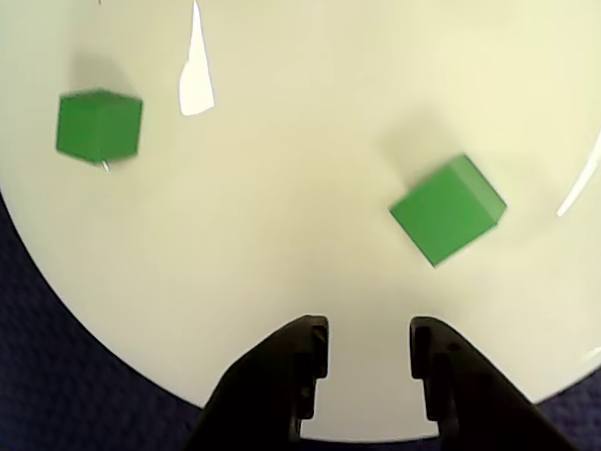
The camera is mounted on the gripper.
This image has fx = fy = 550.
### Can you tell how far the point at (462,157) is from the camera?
roughly 15.9 centimeters

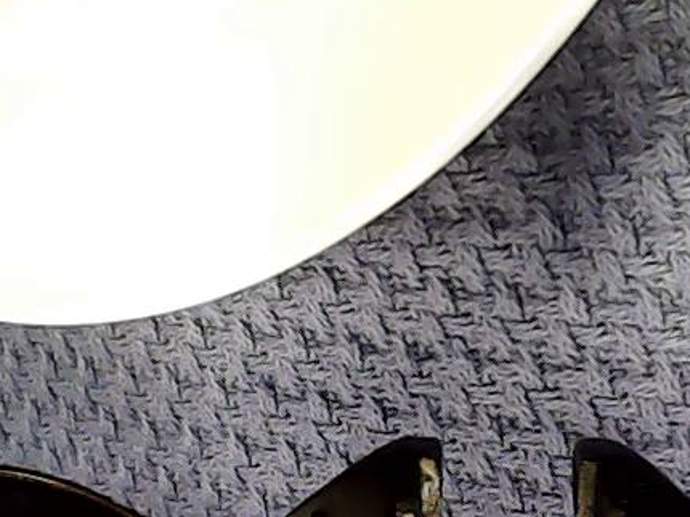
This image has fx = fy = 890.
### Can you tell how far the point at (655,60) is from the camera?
roughly 10.9 centimeters

